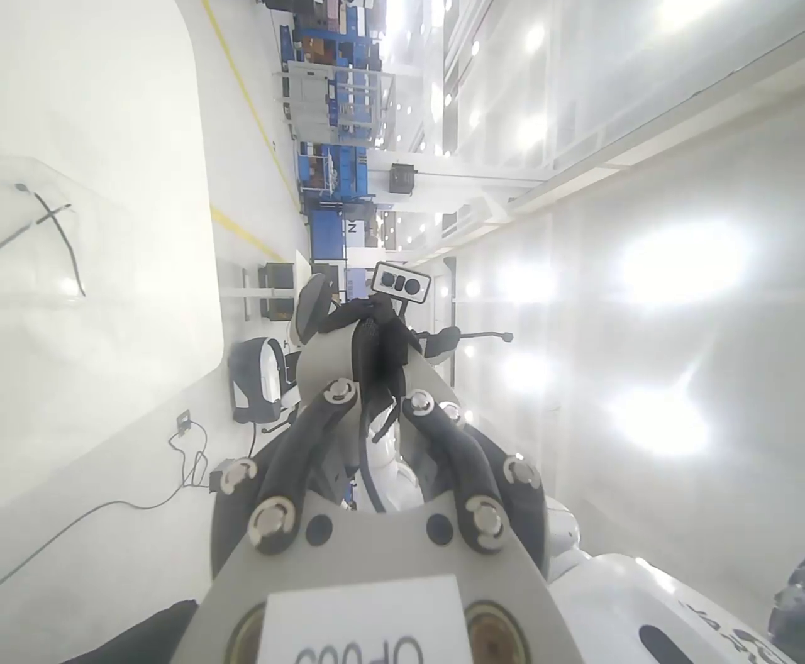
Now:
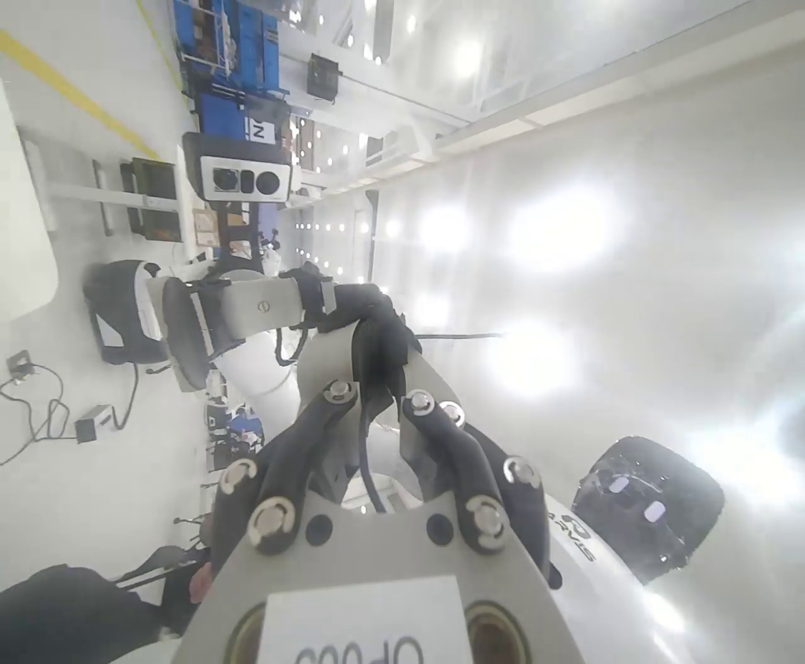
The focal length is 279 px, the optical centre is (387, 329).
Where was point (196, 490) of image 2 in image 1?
hidden
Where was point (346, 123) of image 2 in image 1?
[423, 207]
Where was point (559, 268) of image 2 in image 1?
[689, 308]
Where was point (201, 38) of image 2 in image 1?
[314, 174]
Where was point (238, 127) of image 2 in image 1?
[337, 228]
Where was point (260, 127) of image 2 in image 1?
[353, 224]
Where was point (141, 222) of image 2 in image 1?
[267, 309]
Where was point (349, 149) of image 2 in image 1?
[426, 227]
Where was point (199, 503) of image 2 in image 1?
hidden
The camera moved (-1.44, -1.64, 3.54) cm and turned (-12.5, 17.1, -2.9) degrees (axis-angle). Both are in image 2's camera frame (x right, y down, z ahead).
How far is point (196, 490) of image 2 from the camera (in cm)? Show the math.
Match in image 1: hidden, so can't triangulate
Depth ≈ 382.3 cm
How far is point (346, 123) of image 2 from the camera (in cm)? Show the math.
Match in image 1: (423, 207)
Lens distortion: small
Corrected for the turn = (423, 207) rotated by (12.5, -17.1, 2.9) degrees = (347, 125)
Shift in y = 125 − 123 = 2 px, too small to triangulate
Depth ≈ 550.6 cm
